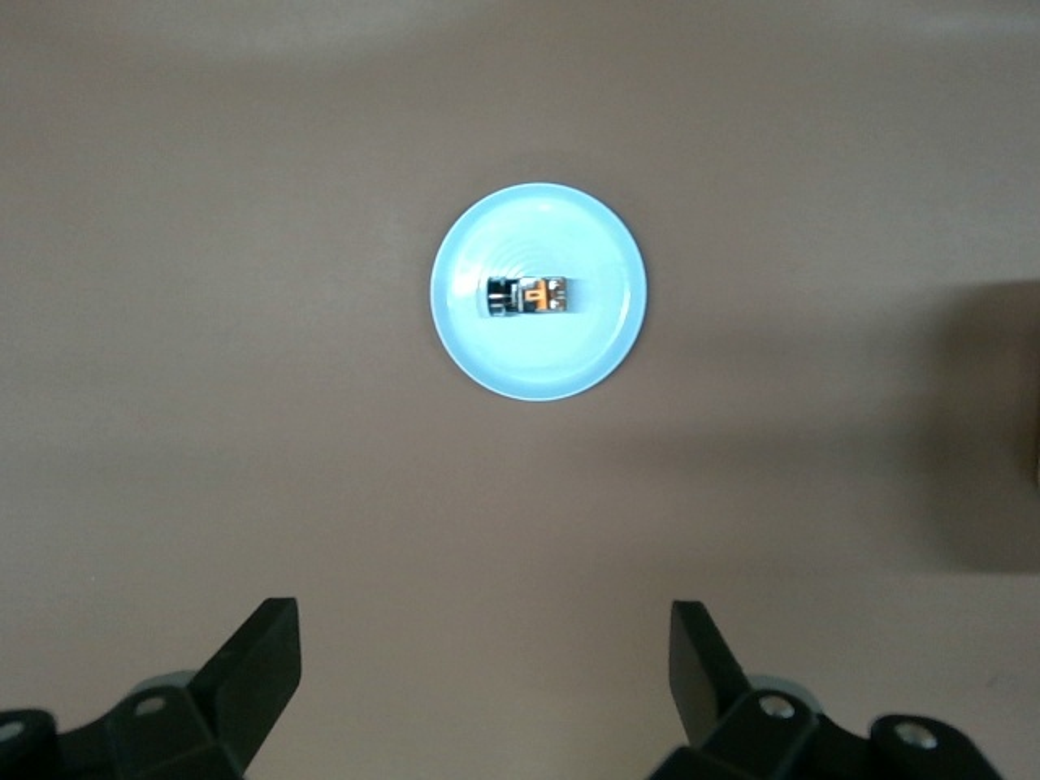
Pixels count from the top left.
(1) Can you tell whether the plate is broader than 10 centimetres?
[A] Yes
[B] No
Solution: A
(2) Need depth of the switch from the camera.
[A] 53.2 centimetres
[B] 116.1 centimetres
Solution: A
